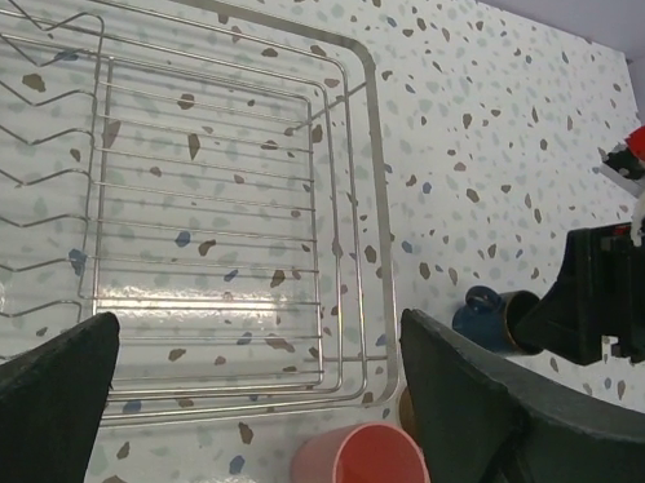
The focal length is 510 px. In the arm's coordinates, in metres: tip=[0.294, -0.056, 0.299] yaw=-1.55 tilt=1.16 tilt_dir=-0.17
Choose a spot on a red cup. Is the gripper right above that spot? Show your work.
Red cup: pixel (361, 474)
Spot straight below the gripper: (125, 356)
Gap right in the image ~ 0.192 m
Gap up in the image ~ -0.094 m
Image right, in the arm's axes = (cos(yaw), sin(yaw)) = (cos(-1.55), sin(-1.55)) = (0.021, -1.000)
Image up, in the arm's axes = (-sin(yaw), cos(yaw)) = (1.000, 0.021)
Move = gap right * image right + gap up * image up = 0.192 * (0.021, -1.000) + (-0.094) * (1.000, 0.021) = (-0.090, -0.194) m
Goal = tip + move = (0.294, -0.056) + (-0.090, -0.194) = (0.204, -0.250) m
Distance to move = sqrt((-0.090)**2 + (-0.194)**2) = 0.214 m
Lined up (within 0.02 m)? 0.214 >= 0.02, so no
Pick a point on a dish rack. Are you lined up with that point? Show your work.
Dish rack: pixel (159, 159)
Spot straight below the gripper: (125, 356)
Gap right in the image ~ 0.016 m
Gap up in the image ~ 0.174 m
Image right, in the arm's axes = (cos(yaw), sin(yaw)) = (cos(-1.55), sin(-1.55)) = (0.021, -1.000)
Image up, in the arm's axes = (-sin(yaw), cos(yaw)) = (1.000, 0.021)
Move = gap right * image right + gap up * image up = 0.016 * (0.021, -1.000) + 0.174 * (1.000, 0.021) = (0.174, -0.012) m
Goal = tip + move = (0.294, -0.056) + (0.174, -0.012) = (0.468, -0.068) m
Distance to move = sqrt(0.174**2 + (-0.012)**2) = 0.174 m
Lined up (within 0.02 m)? 0.174 >= 0.02, so no
